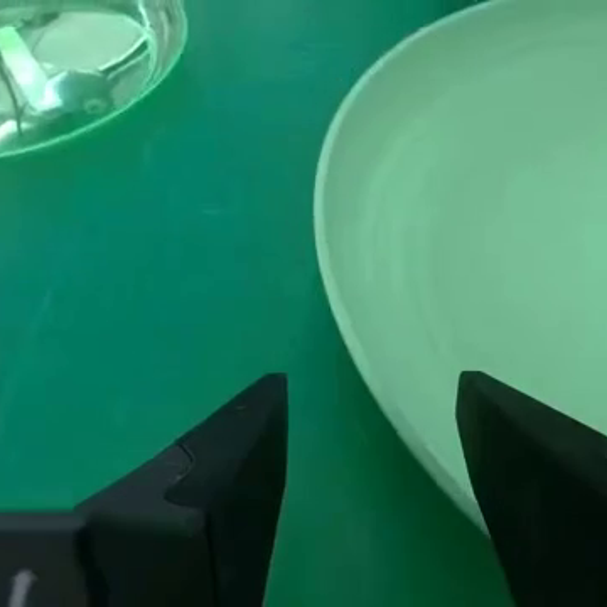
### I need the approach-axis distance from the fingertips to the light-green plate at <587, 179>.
I'd say 11.3 centimeters.

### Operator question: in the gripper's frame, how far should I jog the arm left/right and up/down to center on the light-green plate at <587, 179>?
Move the gripper 9.1 centimeters to the right and 3.1 centimeters up.

